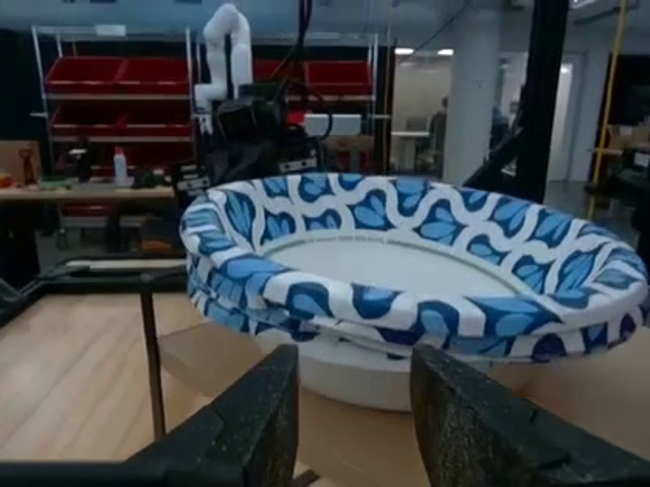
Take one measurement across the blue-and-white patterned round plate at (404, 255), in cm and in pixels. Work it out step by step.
Actual size ≈ 16.3 cm
Edges: (184, 217), (646, 297)
Size in pixels = √((646 − 184)² + (297 − 217)²) = 469 px
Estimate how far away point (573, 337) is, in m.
0.142
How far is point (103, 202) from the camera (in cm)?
281.8
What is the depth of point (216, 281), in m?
0.167
